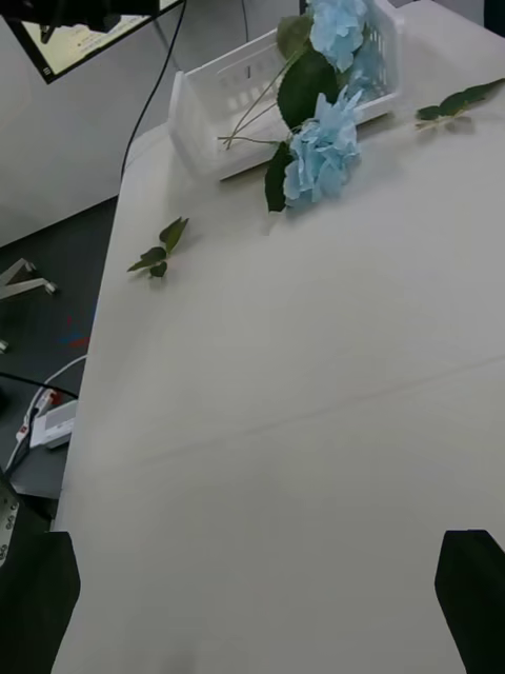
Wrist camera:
Query: Tell me how far into the scene pixel (224, 215) sits, measured from the camera. Report lengths in centimetres. Round it. Answer in a sentence.
Result: The depth is 65 cm.
Query: How far away does pixel (366, 105) sit from the point where this was shot in centimetres? Round it. Answer in a sentence.
Result: Its depth is about 61 cm.
Query: depth of pixel (346, 61)
Report lengths in centimetres. Round it. Tell me briefly.
Result: 63 cm or so.
Query: Is pixel (409, 101) more in the foreground than pixel (135, 85)? Yes or no?
Result: Yes
Query: Please tell me the depth of pixel (99, 226) as seen from the camera. Report lengths in centimetres. Round it. Tell me briefly.
Result: 246 cm.
Query: Report the depth value at pixel (276, 500). Report lengths in centimetres. Round it. Answer in a sentence.
Result: I'd estimate 35 cm.
Query: how far apart pixel (346, 61) and pixel (224, 215)
Report lengths in centimetres. Round it. Tell me briefly.
Result: About 30 cm apart.
